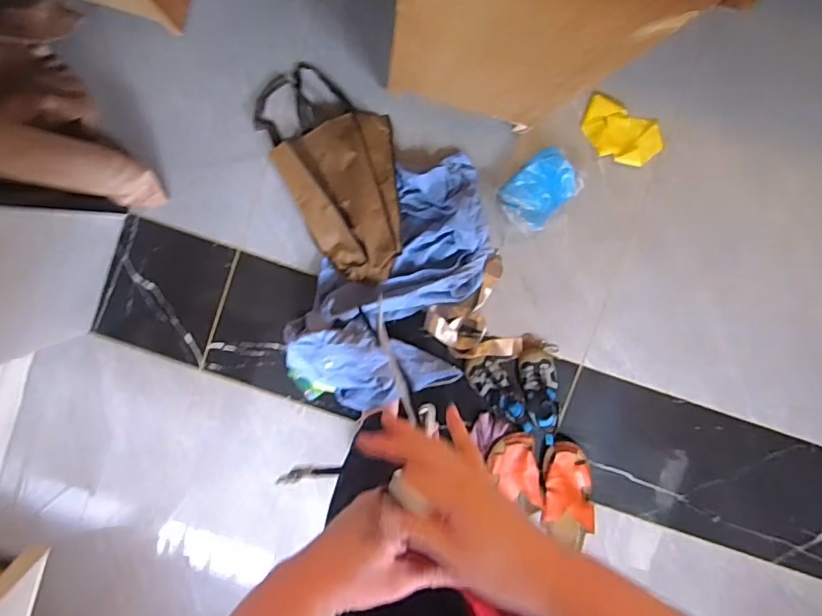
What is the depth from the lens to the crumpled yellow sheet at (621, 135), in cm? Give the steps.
Edge pixels: (583, 113), (660, 153)
Physical size parallel to the image plane ≈ 18.6 cm
Apparent size = √((660 − 583)² + (153 − 113)²) = 87 px
Focal length ≈ 530 px
Distance from the camera = focal length × physical size / apparent size = 530 × 18.6 / 87 = 113.3 cm
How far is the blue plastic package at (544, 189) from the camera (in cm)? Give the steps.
Edge pixels: (510, 219), (570, 162)
Physical size parallel to the image plane ≈ 17.9 cm
Apparent size = √((570 − 510)² + (219 − 162)²) = 83 px
Distance from the camera = focal length × physical size / apparent size = 530 × 17.9 / 83 = 114.3 cm
